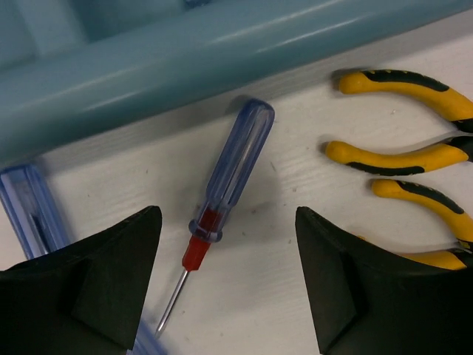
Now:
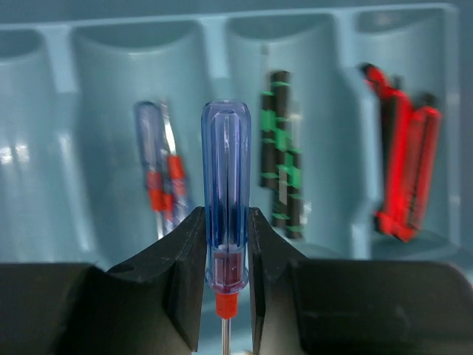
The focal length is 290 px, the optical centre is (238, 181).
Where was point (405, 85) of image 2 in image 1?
out of view
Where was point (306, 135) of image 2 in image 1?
out of view
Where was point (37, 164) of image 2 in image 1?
out of view
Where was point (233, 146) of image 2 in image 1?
moved
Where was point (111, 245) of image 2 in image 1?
out of view
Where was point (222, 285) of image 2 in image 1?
moved
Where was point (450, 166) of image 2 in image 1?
out of view
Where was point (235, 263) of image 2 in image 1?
moved
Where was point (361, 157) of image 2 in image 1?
out of view
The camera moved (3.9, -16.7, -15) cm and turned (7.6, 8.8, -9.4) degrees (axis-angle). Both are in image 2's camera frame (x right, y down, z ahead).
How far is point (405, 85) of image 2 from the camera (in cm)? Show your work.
Same point in image 1: out of view, so can't triangulate
Estimated depth ~ 30.2 cm
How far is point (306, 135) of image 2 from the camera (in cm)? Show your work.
Same point in image 1: out of view, so can't triangulate
Estimated depth ~ 29.8 cm
